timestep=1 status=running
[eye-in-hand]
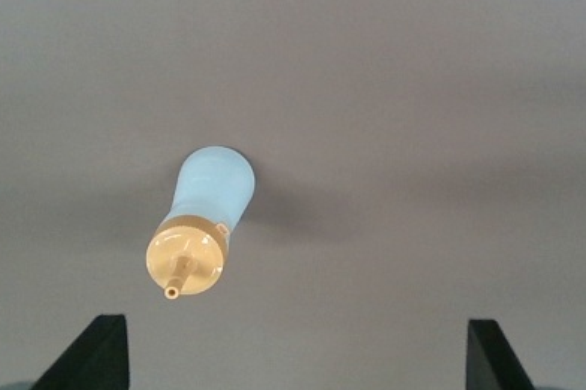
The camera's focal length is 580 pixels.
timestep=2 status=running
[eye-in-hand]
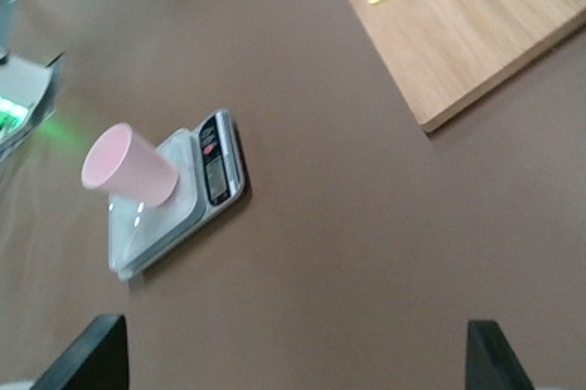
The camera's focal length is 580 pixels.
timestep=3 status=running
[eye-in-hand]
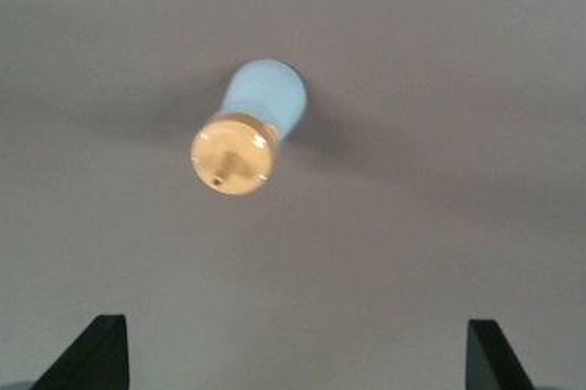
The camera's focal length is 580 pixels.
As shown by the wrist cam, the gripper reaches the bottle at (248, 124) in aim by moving up.
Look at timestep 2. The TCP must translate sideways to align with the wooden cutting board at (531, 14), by 18.6 centimeters right.
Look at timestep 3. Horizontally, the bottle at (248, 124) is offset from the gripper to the left.
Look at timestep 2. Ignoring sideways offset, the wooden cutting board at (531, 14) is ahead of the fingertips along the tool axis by 36.8 centimeters.
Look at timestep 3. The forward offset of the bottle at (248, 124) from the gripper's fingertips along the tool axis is 21.6 centimeters.
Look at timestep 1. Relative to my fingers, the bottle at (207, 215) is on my left.
